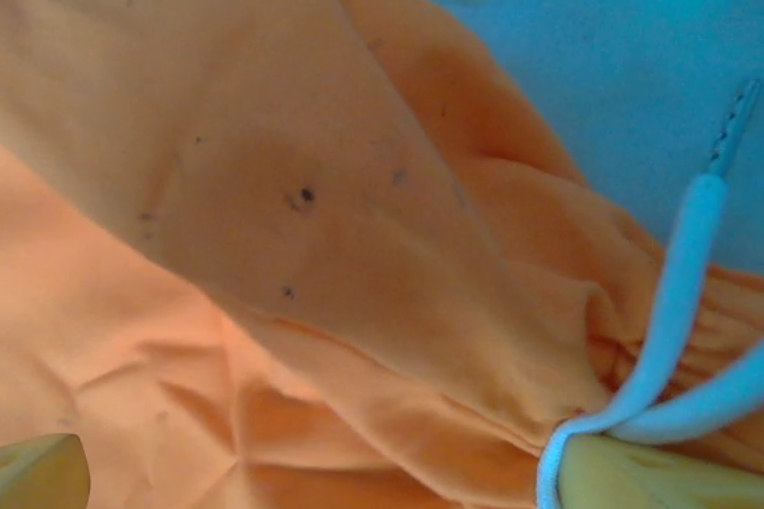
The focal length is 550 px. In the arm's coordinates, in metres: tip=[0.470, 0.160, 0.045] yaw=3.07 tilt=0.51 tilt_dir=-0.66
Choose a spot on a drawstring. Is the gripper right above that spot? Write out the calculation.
Drawstring: at (667, 320)
Where the gripper would land: (359, 421)
Gap right in the picture ≈ 0.051 m
Gap up in the picture ≈ 0.026 m
Picture right, in the arm's axes = (cos(yaw), sin(yaw)) = (cos(3.07), sin(3.07)) = (-0.997, 0.072)
Picture up, in the arm's axes = (-sin(yaw), cos(yaw)) = (-0.072, -0.997)
Move = gap right × picture right + gap up × picture up = 0.051 × (-0.997, 0.072) + 0.026 × (-0.072, -0.997) = (-0.053, -0.022) m
Goal = tip + move = (0.470, 0.160) + (-0.053, -0.022) = (0.417, 0.138) m
Length of the move = √((-0.053)² + (-0.022)²) = 0.057 m
Lined up (within 0.02 m)? 0.057 ≥ 0.02, so no
